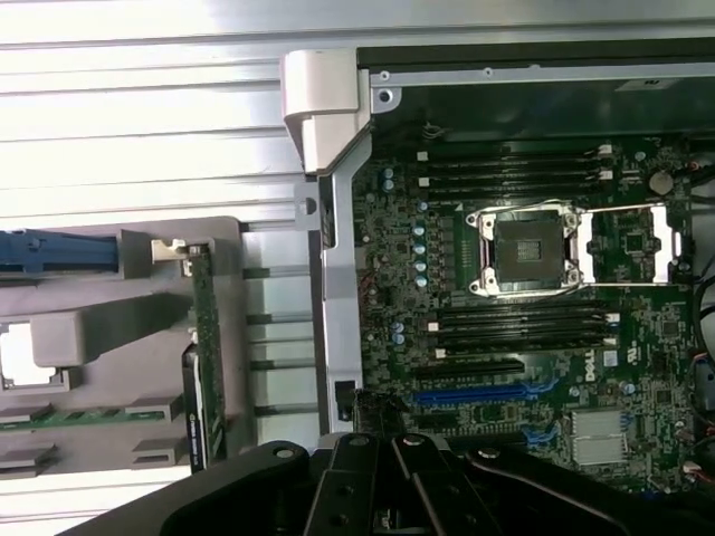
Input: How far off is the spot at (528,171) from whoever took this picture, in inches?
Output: Around 14.1 in.
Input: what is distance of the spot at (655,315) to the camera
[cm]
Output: The spot at (655,315) sits about 37.0 cm away.
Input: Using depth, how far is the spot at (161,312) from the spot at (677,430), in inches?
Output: My estimate is 17.6 in.
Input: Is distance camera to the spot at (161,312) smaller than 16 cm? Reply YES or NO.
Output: NO
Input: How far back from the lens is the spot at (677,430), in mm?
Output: Depth: 374 mm.
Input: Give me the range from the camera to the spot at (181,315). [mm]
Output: Maybe 370 mm.
